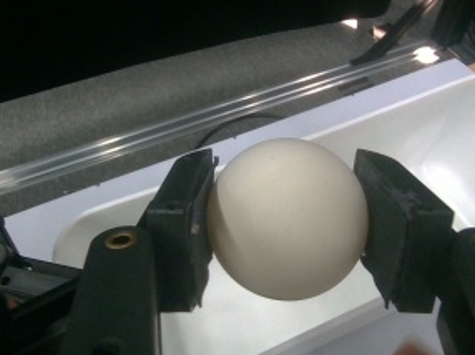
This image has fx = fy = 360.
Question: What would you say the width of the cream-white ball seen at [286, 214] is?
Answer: About 1.5 in.

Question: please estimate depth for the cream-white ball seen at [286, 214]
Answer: About 3.1 in.

